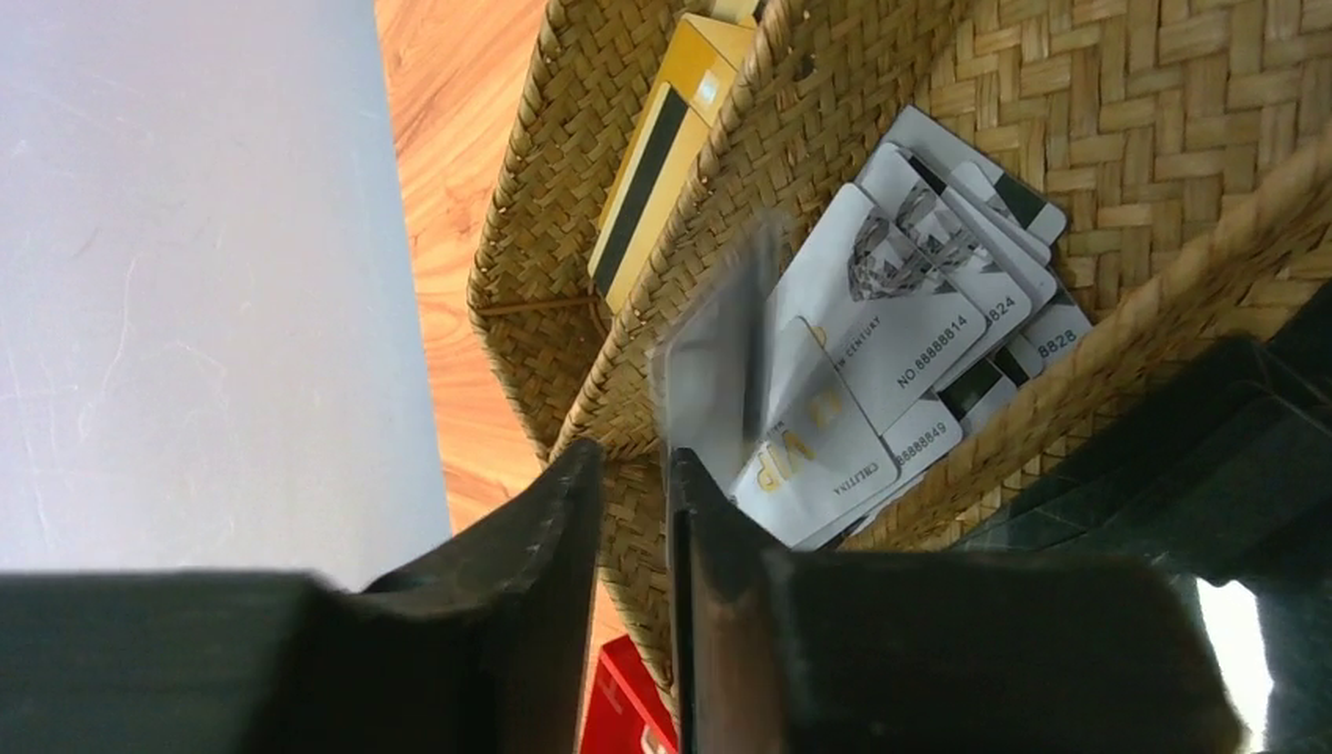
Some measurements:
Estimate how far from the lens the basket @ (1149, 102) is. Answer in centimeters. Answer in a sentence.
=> The depth of the basket @ (1149, 102) is 13.4 centimeters.
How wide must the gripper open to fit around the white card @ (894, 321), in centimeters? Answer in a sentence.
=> Side to side, the width of the white card @ (894, 321) is about 3.7 centimeters.
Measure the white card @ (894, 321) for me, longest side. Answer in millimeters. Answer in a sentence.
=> The longest measurement of the white card @ (894, 321) is around 53 millimeters.
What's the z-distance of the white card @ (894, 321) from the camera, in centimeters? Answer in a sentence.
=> The estimated depth of the white card @ (894, 321) from the camera is 17.3 centimeters.
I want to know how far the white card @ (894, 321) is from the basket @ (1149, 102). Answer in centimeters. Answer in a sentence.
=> The basket @ (1149, 102) lies at a distance from the white card @ (894, 321) of about 6.8 centimeters.
